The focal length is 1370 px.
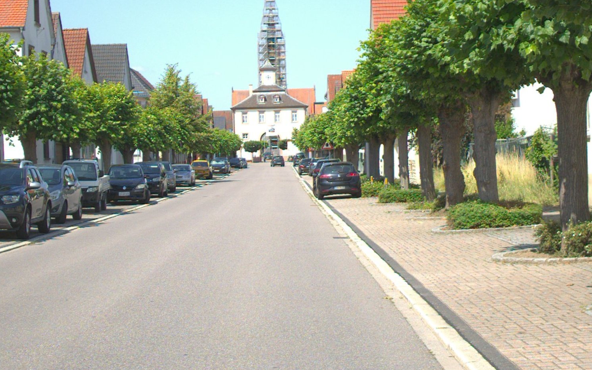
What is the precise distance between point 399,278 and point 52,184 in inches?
563

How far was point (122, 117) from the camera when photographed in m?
59.1

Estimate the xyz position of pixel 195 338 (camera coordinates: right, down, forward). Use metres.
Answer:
(-0.84, 1.27, 11.41)

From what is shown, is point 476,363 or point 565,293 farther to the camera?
point 565,293

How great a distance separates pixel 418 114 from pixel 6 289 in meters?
21.1

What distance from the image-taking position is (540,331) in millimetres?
11525

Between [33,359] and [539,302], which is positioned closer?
[33,359]

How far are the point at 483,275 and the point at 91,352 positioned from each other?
7568 mm

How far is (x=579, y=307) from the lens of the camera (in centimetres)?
1295

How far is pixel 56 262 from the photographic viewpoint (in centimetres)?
2100

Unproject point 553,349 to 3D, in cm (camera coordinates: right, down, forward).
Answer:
(199, 126, 1057)

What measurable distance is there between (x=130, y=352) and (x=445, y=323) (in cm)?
319

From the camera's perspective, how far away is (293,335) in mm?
11863

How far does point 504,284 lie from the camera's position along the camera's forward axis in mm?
15767

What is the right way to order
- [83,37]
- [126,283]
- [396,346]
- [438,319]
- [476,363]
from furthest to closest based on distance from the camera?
[83,37], [126,283], [438,319], [396,346], [476,363]

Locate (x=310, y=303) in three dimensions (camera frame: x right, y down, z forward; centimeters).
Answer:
(15, 124, 1444)

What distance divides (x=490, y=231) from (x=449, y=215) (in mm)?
6051

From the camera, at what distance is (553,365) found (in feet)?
31.8

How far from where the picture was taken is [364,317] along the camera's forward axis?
1310 cm

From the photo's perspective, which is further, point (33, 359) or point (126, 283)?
point (126, 283)

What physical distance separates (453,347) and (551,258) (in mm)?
7661

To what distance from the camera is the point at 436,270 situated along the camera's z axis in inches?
713

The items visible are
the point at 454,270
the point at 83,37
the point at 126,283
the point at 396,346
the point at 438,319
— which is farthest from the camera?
the point at 83,37
